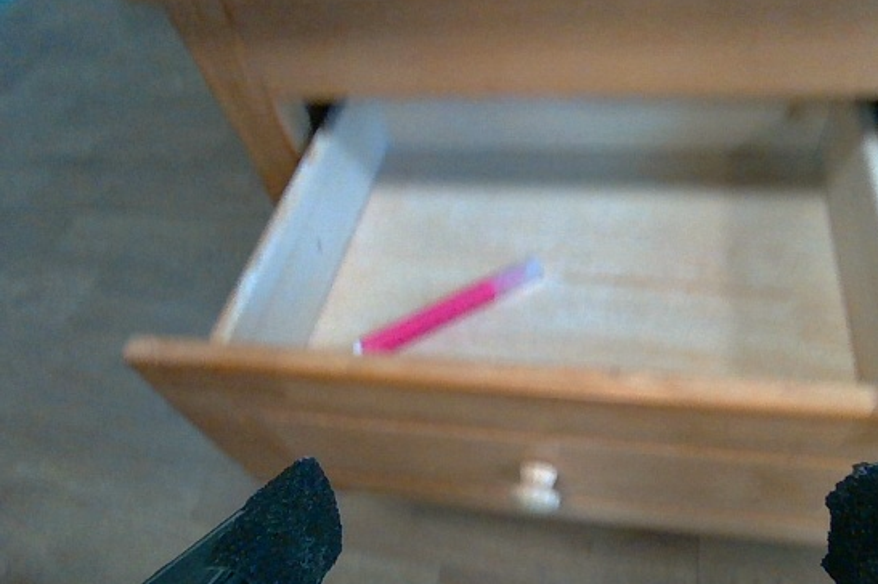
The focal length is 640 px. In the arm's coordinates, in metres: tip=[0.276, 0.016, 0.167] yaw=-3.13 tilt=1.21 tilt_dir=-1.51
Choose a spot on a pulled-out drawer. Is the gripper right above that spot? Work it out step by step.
Pulled-out drawer: at (514, 417)
Going straight down, the gripper lands: below the image
Gap right in the image ~ -0.027 m
Gap up in the image ~ 0.098 m
Image right, in the arm's axes = (cos(yaw), sin(yaw)) = (cos(-3.13), sin(-3.13)) = (-1.000, -0.012)
Image up, in the arm's axes = (-sin(yaw), cos(yaw)) = (0.012, -1.000)
Move = gap right * image right + gap up * image up = -0.027 * (-1.000, -0.012) + 0.098 * (0.012, -1.000) = (0.028, -0.098) m
Target = tip + move = (0.276, 0.016) + (0.028, -0.098) = (0.304, -0.082) m
Length of the move = sqrt(0.028**2 + (-0.098)**2) = 0.102 m
Lined up (within 0.02 m)? 0.102 >= 0.02, so no
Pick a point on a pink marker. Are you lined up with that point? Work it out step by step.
Pink marker: at (448, 307)
Going straight down, the gripper lands: below the image
Gap right in the image ~ -0.080 m
Gap up in the image ~ 0.229 m
Image right, in the arm's axes = (cos(yaw), sin(yaw)) = (cos(-3.13), sin(-3.13)) = (-1.000, -0.012)
Image up, in the arm's axes = (-sin(yaw), cos(yaw)) = (0.012, -1.000)
Move = gap right * image right + gap up * image up = -0.080 * (-1.000, -0.012) + 0.229 * (0.012, -1.000) = (0.083, -0.228) m
Target = tip + move = (0.276, 0.016) + (0.083, -0.228) = (0.359, -0.212) m
Length of the move = sqrt(0.083**2 + (-0.228)**2) = 0.243 m
Lined up (within 0.02 m)? 0.243 >= 0.02, so no
